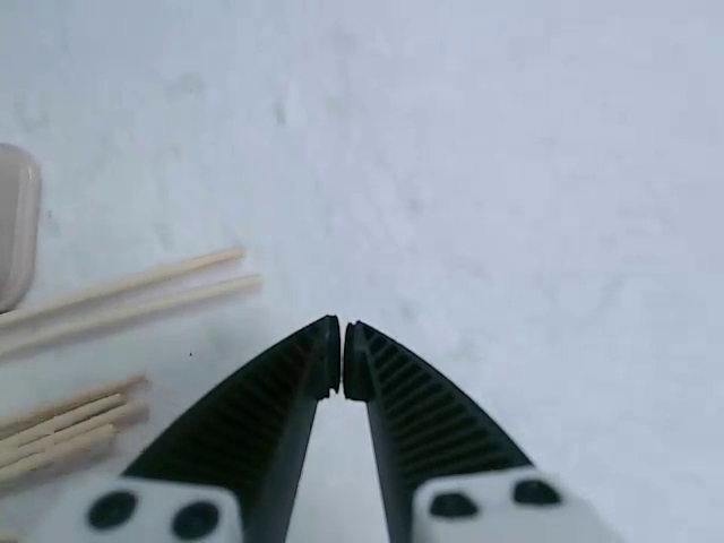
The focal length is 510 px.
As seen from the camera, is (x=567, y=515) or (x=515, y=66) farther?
(x=515, y=66)

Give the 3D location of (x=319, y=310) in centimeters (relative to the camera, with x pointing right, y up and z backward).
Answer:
(-1.4, -1.8, -19.6)

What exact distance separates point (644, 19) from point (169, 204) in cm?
20.8

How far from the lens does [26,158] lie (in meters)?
0.210

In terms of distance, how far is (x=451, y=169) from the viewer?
0.668 feet

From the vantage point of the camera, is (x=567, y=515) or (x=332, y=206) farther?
(x=332, y=206)

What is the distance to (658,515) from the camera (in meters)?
0.178

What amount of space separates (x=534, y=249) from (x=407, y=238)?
0.048m

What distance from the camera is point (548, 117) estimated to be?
0.674 ft

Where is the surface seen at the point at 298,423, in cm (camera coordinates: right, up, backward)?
(-1.2, -3.2, -10.3)

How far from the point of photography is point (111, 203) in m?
0.208

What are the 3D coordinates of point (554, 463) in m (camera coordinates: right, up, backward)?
(0.070, -0.071, -0.182)

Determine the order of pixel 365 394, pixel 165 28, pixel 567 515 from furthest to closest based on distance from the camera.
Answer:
pixel 165 28
pixel 365 394
pixel 567 515

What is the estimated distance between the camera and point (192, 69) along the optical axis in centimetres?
21.7

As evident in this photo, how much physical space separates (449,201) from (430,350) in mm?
58

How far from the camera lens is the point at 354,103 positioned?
0.691 ft

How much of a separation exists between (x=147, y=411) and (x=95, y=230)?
0.244 feet

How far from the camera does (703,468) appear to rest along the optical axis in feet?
0.590

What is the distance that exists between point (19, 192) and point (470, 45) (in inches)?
7.53

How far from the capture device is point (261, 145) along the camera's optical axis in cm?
20.9

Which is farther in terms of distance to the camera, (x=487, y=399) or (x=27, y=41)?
(x=27, y=41)

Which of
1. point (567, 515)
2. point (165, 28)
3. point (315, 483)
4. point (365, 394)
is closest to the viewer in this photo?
point (567, 515)

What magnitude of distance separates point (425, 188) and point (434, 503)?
0.470 ft
